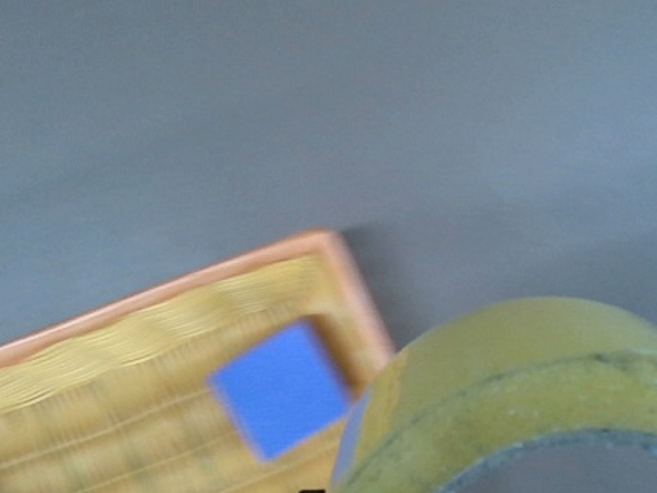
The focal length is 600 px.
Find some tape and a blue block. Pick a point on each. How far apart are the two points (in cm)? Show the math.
Tape: at (546, 363), depth ≈ 10.5 cm
Blue block: at (280, 385), depth ≈ 34.5 cm
Difference across the image ≈ 9.7 cm
Depth difference = 34.5 - 10.5 = 24.0 cm
Total distance = sqrt(difference across the image^2 + depth difference^2) = sqrt(9.7^2 + 24.0^2) = 25.9 cm
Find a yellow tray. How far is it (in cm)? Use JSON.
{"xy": [98, 410], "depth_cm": 40.0}
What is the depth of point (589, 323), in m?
0.119
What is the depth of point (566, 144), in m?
0.411
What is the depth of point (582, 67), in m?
0.407
